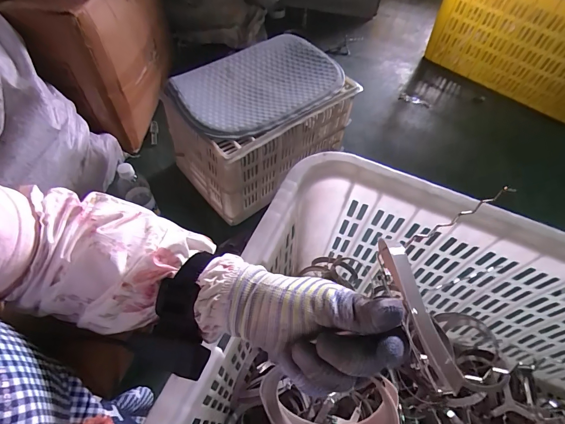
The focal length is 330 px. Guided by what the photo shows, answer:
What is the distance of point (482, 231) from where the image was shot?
20.99 inches

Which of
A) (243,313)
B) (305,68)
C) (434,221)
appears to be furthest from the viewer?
(305,68)

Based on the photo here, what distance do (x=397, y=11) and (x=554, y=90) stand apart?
106.8 centimetres

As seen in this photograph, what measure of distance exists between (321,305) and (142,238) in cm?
18.3

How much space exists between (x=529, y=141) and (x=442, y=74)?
1.664ft

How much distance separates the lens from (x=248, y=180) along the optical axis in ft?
2.884

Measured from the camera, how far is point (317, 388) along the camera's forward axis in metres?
0.250

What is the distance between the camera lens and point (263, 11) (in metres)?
1.768

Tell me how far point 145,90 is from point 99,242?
0.954 meters

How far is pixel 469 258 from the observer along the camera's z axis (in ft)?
1.973

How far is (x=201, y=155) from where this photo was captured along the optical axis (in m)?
0.877

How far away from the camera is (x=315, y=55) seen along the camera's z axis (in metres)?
1.030

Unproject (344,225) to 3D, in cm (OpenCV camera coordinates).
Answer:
(12.8, 2.7, 67.2)

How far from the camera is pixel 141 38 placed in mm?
1006

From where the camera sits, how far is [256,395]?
1.942ft

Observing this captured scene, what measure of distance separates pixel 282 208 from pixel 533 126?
4.516 feet

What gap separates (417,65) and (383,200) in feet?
4.579

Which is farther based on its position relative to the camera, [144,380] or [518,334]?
[518,334]

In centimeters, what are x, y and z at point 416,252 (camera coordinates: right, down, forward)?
(26.8, 8.1, 64.9)

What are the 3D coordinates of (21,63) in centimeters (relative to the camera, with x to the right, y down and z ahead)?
(-55.4, -31.5, 69.2)

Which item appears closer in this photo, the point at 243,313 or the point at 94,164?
the point at 243,313

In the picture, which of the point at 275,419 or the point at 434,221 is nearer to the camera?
the point at 275,419

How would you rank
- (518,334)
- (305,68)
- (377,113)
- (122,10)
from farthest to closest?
(377,113) > (305,68) > (122,10) > (518,334)
